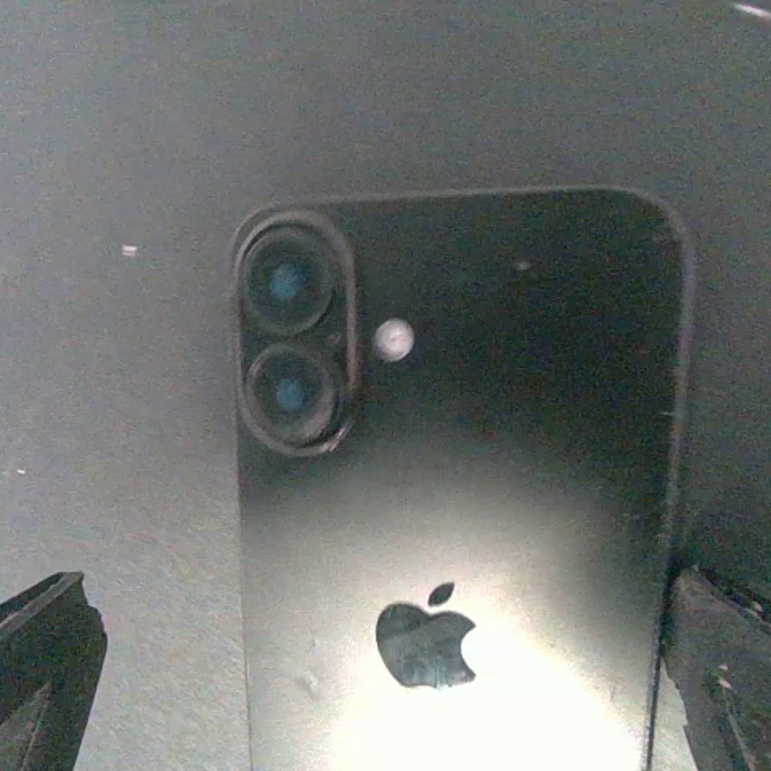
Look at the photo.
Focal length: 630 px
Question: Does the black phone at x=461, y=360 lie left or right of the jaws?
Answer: The black phone at x=461, y=360? right.

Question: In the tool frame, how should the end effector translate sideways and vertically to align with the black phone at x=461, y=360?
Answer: Move 1.2 cm right and 3.2 cm up.

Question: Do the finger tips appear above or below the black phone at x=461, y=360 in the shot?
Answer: In the shot, the finger tips are below the black phone at x=461, y=360.

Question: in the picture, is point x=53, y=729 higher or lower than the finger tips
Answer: Point x=53, y=729 is lower in the picture.

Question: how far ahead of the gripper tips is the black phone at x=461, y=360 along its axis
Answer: 2.0 cm along the approach axis.

